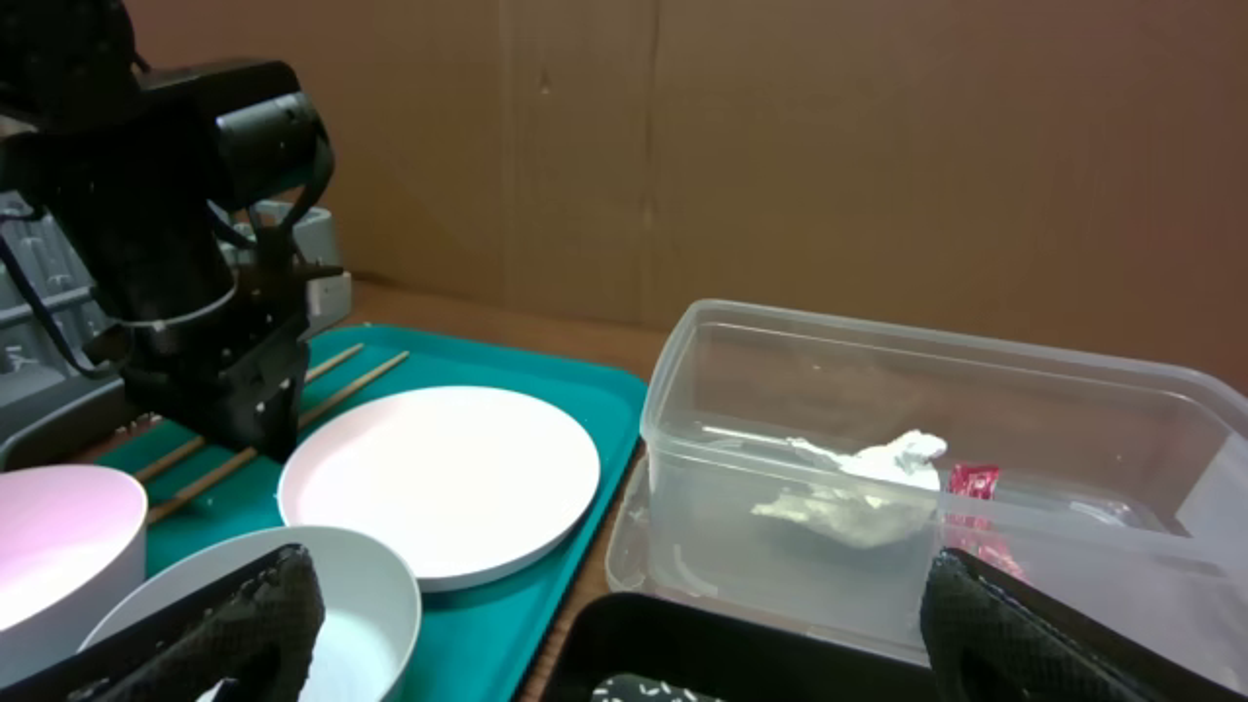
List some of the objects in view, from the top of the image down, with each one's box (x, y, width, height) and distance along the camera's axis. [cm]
- clear plastic container: [608, 302, 640, 390], 40.7 cm
- teal tray: [101, 326, 544, 376], 29.5 cm
- crumpled white plastic wrapper: [751, 431, 197, 119], 27.2 cm
- red wrapper: [946, 464, 80, 117], 25.8 cm
- white bowl: [0, 466, 148, 220], 30.2 cm
- white bowl: [82, 526, 339, 176], 28.3 cm
- black tray: [542, 593, 396, 109], 27.1 cm

